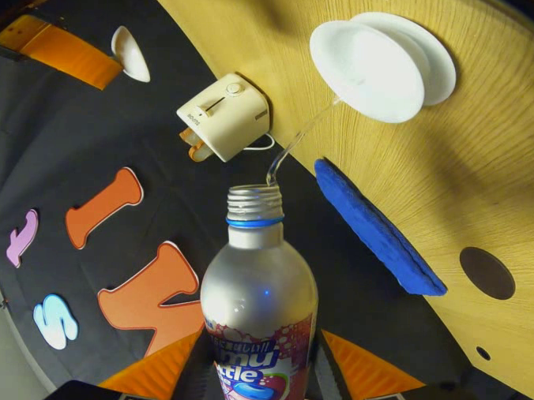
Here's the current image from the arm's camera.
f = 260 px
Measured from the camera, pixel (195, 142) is 53.4 cm away.
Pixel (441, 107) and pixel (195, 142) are 48.7 cm apart.
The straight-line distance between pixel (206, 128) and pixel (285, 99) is 16.0 cm.
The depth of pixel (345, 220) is 54.8 cm.
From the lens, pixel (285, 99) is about 40.2 cm away.
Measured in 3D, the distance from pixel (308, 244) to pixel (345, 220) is 10.5 cm.
